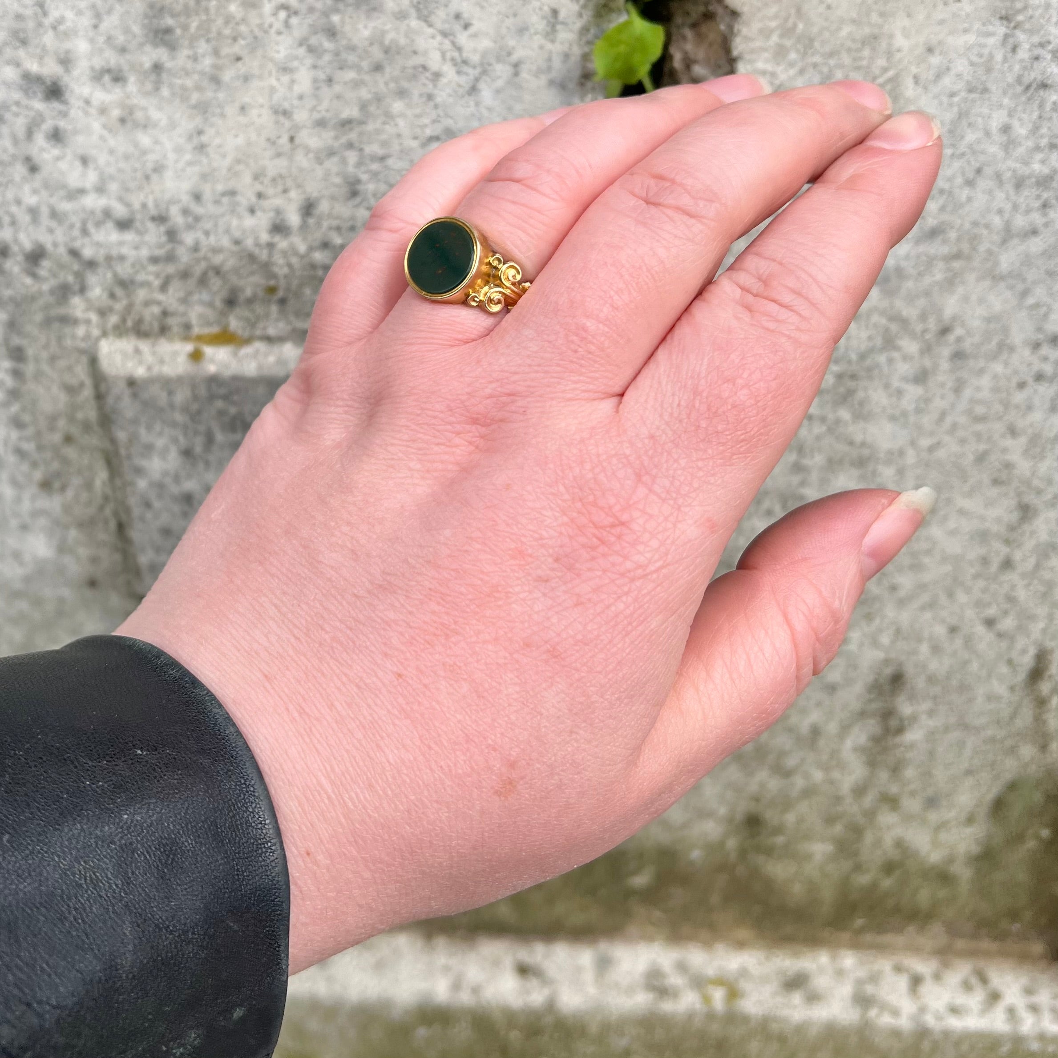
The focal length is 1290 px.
depth of the dark green gemstone seen at 441,257: 20.9 centimetres.
the spot at 732,296 depth estimate: 20.2 centimetres.
the spot at 646,462–the dark green gemstone seen at 441,257 distance: 4.8 centimetres.
camera-to-spot at 365,451 distance: 21.1 centimetres.
camera range to the spot at 505,821: 20.1 centimetres.
